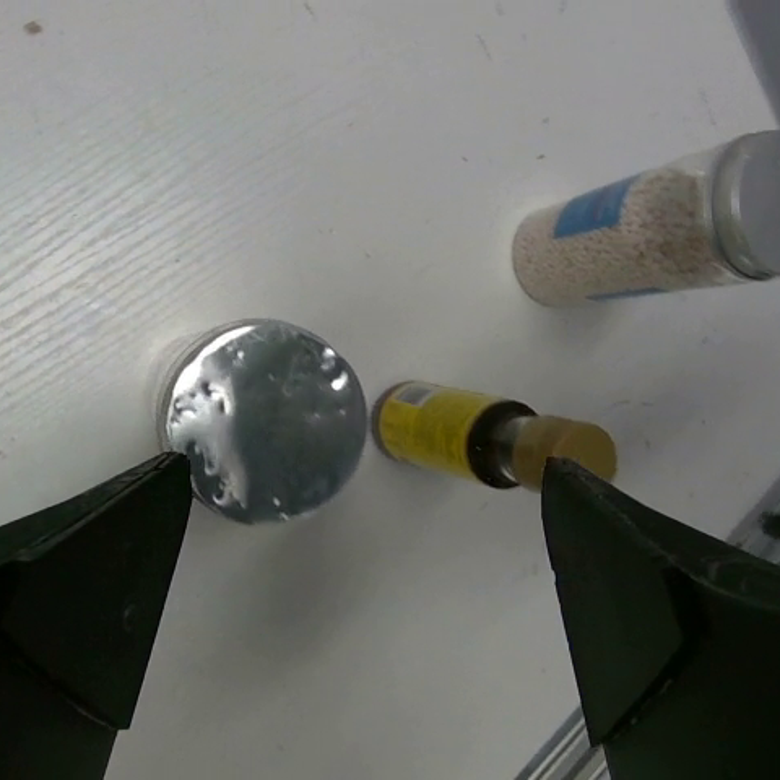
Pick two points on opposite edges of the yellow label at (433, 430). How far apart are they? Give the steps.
Actual span ≈ 3.7 cm
Edge pixels: (425, 464), (445, 387)
Apparent span = √((445 - 425)² + (464 - 387)²) = 80 px
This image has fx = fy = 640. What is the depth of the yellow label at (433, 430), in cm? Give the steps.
Distance = focal length × actual span / apparent span = 640 × 3.7 / 80 = 29.6 cm
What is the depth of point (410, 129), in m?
0.347
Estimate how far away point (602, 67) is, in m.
0.394
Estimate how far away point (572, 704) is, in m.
0.416
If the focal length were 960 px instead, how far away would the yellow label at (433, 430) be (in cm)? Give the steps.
Distance = focal length × actual span / apparent span = 960 × 3.7 / 80 = 44.4 cm
